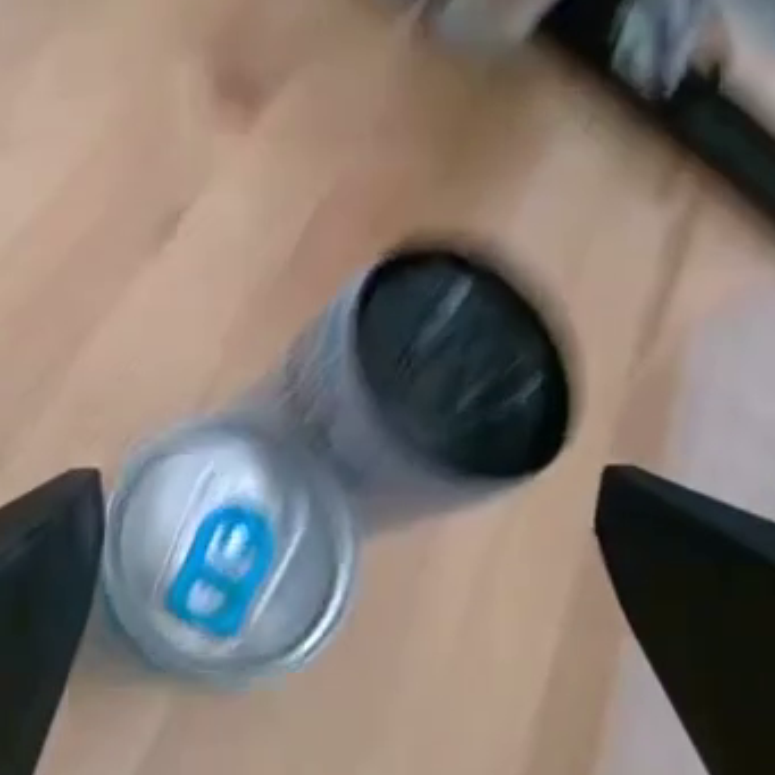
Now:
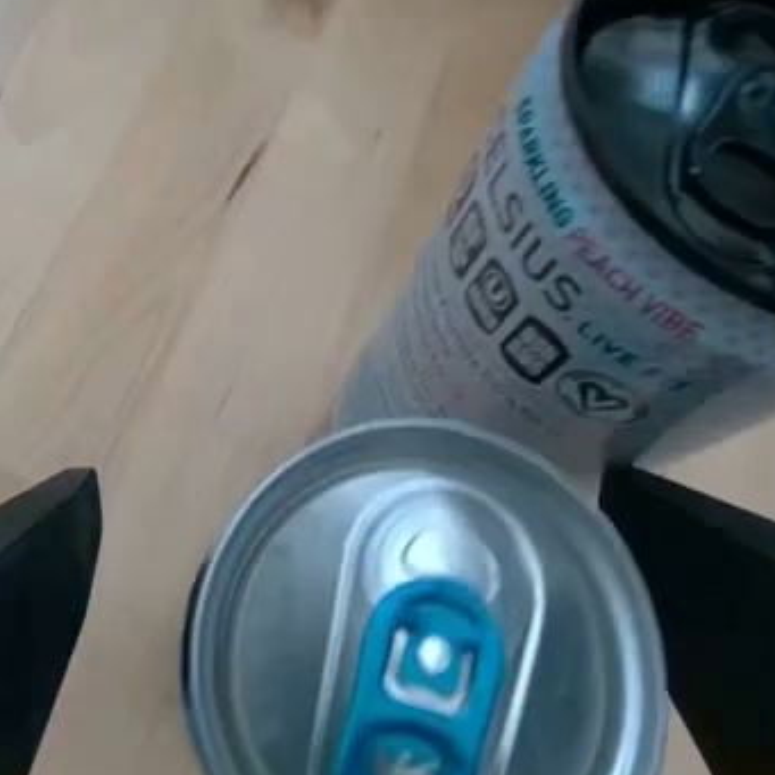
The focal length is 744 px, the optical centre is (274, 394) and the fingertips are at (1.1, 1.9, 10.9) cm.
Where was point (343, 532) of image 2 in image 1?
[196, 473]
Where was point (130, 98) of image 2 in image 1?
[86, 143]
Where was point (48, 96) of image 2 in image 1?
[19, 123]
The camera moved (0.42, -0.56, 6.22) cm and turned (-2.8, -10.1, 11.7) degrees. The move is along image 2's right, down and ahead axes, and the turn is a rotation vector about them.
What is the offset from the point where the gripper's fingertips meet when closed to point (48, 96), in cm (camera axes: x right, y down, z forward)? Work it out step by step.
In image 1: (19, 123)
Lens distortion: small
Without the rotation = (19, 123) rotated by (2.8, 10.1, -11.7) degrees = (104, 139)
Shift in x = 104 − 48 = 56 px
Pixels from centre = 104 − 274 = -170 px
Depth = (focal length × move right − pixels from centre × move ahead) / shift = (744 × 0.42 − (-170) × 6.22) / 56 = (312.48 − (-1057.4)) / 56 = 1369.88 / 56 = 24.5 cm
Right of the camera = (x − centre x) × depth / focal length = (48 − 274) × 24.5 / 744 = -7.4 cm
Down from the camera = (y − centre y) × depth / focal length = (96 − 394) × 24.5 / 744 = -9.8 cm
From the fingertips = (right, down, depth) − fingertips = (-7.4, -9.8, 24.5) − (1.1, 1.9, 10.9) = (-8.5, -11.7, 13.6) cm
Would closing now pinch that exact spot? no
